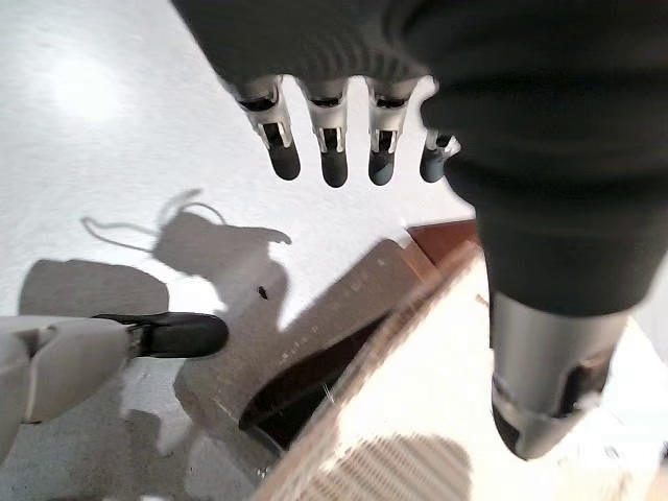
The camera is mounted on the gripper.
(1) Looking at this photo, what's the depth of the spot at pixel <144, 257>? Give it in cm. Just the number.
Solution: 50.5
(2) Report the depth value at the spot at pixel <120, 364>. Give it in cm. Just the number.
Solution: 38.9
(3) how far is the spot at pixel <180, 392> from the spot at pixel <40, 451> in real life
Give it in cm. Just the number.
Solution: 17.9
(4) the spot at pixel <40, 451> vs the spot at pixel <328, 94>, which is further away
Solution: spot at pixel <40, 451>
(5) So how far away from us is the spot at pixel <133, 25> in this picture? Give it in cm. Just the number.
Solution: 52.2
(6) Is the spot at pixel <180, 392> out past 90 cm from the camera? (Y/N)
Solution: N
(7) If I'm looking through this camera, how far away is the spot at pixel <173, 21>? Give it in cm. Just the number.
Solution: 54.7
